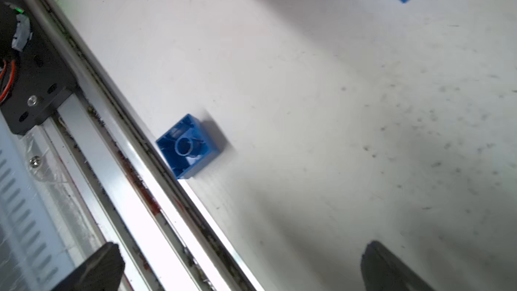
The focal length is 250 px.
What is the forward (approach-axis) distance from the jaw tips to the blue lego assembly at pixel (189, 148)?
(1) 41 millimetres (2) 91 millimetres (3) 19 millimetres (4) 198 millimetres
(2) 91 millimetres
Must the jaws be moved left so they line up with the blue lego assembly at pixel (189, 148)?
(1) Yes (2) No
(1) Yes
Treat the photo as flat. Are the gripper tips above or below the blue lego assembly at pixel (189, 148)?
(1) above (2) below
(2) below
